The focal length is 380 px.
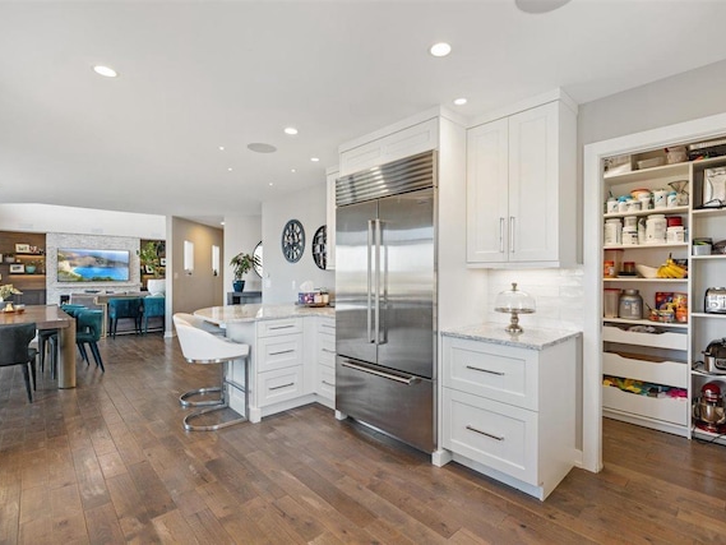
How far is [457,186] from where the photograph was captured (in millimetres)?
2727

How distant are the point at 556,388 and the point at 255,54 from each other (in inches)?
101

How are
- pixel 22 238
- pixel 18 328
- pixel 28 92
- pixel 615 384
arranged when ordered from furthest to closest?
1. pixel 22 238
2. pixel 18 328
3. pixel 615 384
4. pixel 28 92

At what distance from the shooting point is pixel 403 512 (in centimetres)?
205

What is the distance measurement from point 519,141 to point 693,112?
3.03ft

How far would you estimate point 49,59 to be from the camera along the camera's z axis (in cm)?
217

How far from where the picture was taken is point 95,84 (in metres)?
2.46

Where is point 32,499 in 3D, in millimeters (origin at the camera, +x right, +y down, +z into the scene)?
(-1846, 1273, 2239)

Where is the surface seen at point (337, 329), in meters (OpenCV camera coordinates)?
(-0.22, 0.50, 3.35)

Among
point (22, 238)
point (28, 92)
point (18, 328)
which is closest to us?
point (28, 92)

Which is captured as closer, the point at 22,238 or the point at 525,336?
the point at 525,336

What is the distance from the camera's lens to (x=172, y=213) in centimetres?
773

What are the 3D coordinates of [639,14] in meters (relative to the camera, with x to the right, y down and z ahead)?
(1.24, -1.15, 1.66)

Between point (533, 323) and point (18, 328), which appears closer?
point (533, 323)

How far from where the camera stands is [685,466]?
7.97ft

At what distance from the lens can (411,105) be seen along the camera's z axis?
2.63 m

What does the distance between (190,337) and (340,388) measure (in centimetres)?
130

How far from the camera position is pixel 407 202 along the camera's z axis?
2738 mm

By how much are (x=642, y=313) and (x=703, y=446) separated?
1.08m

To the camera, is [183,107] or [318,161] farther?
[318,161]

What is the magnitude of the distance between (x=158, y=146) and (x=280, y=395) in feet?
8.32

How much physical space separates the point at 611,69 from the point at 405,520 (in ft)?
8.88

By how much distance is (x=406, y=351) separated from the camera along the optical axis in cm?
275
